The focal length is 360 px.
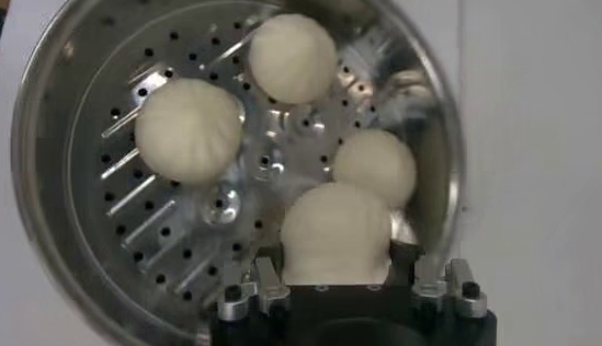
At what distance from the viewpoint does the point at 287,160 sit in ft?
1.033

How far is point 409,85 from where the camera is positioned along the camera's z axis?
1.032 feet

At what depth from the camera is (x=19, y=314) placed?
36.4 centimetres

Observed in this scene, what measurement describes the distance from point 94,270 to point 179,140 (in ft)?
0.339

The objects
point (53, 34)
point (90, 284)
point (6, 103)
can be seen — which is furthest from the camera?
point (6, 103)

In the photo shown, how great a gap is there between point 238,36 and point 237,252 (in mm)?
184

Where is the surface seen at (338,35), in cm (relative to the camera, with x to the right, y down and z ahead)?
(3.5, -12.6, 32.7)

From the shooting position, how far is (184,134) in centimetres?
24.7

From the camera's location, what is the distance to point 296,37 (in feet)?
0.891

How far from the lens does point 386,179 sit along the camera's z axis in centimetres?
29.8

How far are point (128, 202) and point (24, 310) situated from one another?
201mm

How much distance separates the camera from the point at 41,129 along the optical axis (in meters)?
0.216

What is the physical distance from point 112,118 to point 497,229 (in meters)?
0.462

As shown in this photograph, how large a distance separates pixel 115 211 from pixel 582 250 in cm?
45.0

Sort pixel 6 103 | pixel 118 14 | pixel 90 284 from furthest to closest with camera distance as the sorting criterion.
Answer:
pixel 6 103 → pixel 118 14 → pixel 90 284

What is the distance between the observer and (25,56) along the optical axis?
40.4 cm

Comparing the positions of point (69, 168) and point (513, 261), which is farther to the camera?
point (513, 261)

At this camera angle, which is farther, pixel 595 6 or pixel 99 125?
pixel 595 6

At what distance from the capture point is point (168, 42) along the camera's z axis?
298 millimetres

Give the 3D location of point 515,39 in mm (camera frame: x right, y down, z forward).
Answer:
(302, -187, 483)

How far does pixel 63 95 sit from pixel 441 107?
28.0cm

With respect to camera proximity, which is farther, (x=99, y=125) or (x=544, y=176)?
(x=544, y=176)

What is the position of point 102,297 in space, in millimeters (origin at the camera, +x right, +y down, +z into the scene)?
(-125, 79, 236)
